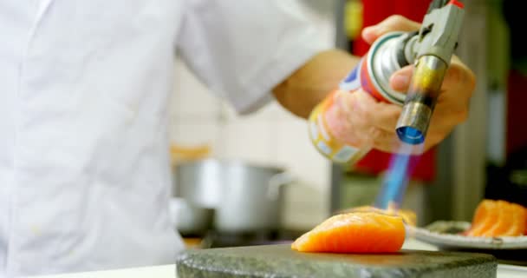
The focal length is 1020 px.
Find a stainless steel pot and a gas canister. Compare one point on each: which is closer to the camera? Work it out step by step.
Stainless steel pot: pixel (234, 193), depth ≈ 218.2 cm
Gas canister: pixel (371, 84), depth ≈ 91.5 cm
Depths: 91.5 < 218.2
Closer: gas canister
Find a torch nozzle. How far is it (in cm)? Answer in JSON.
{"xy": [420, 100], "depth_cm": 80.3}
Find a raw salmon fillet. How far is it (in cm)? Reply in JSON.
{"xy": [354, 234], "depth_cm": 76.4}
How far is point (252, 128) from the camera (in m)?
2.702
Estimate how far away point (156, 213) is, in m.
1.093
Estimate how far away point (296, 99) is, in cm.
118.8
